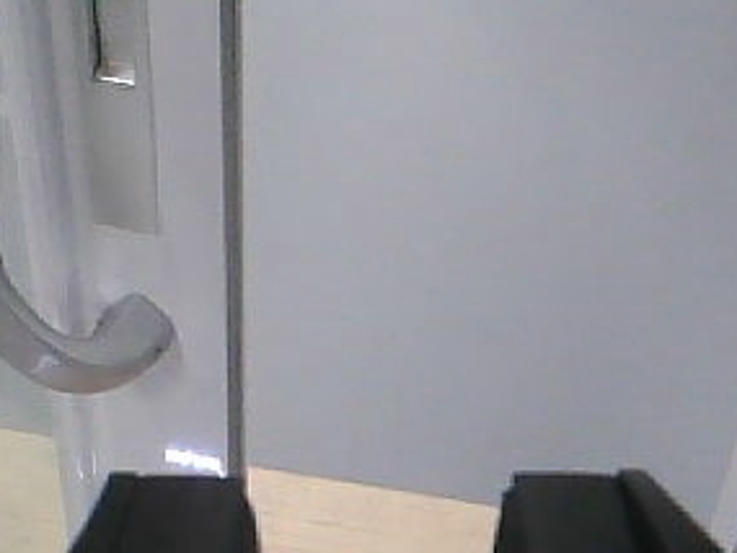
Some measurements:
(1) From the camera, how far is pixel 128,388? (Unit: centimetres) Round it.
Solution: Looks like 53 cm.
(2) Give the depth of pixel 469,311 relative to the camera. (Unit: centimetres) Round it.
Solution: Depth: 167 cm.
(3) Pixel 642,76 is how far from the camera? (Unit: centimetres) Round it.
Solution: Roughly 215 cm.
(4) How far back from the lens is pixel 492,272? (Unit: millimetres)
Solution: Close to 1730 mm.
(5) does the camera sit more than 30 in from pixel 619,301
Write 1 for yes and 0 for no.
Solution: 1
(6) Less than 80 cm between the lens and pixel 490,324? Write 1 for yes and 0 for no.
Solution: 0
